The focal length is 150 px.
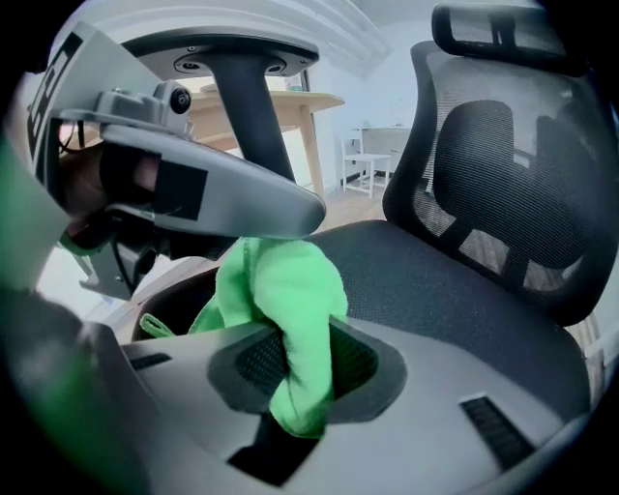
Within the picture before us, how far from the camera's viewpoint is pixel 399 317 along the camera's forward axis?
0.385ft

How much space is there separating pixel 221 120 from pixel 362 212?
1.316 meters

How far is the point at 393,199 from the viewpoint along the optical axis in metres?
0.281

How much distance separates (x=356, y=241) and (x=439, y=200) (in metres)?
0.189

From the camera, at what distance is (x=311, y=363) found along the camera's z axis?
0.268ft

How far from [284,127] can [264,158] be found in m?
0.430

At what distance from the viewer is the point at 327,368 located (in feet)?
0.279

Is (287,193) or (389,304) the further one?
(389,304)

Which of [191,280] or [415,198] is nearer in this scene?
[191,280]

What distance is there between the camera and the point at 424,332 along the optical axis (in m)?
0.102

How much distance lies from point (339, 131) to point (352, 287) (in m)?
2.279

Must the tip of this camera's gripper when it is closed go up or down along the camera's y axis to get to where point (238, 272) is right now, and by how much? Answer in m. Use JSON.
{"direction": "up", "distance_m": 0.032}

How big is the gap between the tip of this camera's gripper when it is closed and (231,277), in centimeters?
6.1

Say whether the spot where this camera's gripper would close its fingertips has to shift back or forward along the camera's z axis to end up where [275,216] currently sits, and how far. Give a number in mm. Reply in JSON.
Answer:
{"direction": "back", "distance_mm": 47}

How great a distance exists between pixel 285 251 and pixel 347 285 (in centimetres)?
8.9

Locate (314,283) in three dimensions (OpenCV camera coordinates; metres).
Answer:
(0.004, 0.024, 0.088)

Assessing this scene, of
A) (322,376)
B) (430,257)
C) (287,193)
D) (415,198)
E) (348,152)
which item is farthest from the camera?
(348,152)

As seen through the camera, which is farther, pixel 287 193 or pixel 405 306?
pixel 405 306

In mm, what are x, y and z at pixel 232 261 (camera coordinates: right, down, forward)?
(-60, 13, 109)

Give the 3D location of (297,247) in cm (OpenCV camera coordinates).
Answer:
(-0.7, 0.1, 9.4)

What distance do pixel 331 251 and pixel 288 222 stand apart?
0.130 metres

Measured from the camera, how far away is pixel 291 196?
0.199 ft

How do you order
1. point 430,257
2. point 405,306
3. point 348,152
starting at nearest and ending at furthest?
point 405,306, point 430,257, point 348,152

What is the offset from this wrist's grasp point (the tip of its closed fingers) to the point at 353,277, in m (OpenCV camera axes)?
(0.058, -0.016, 0.052)

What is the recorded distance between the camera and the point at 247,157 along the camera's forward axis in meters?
0.154

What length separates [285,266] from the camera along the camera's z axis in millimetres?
87

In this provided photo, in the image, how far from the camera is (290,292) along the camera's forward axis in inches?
3.23
